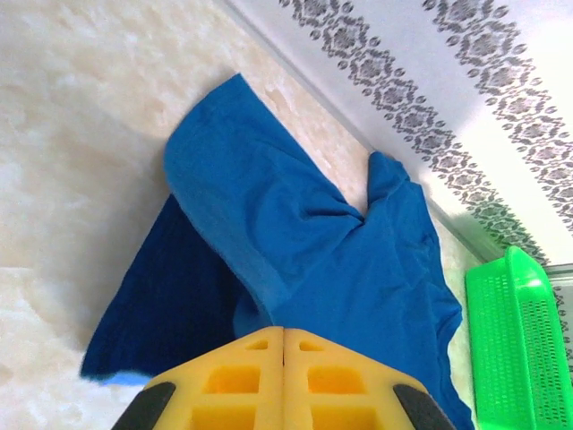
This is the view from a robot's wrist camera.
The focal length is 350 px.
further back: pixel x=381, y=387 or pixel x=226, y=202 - pixel x=226, y=202
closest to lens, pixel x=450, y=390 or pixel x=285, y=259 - pixel x=285, y=259
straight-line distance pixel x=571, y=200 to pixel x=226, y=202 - 64.7 cm
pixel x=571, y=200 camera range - 63.5 cm
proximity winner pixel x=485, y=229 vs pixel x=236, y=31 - pixel x=236, y=31
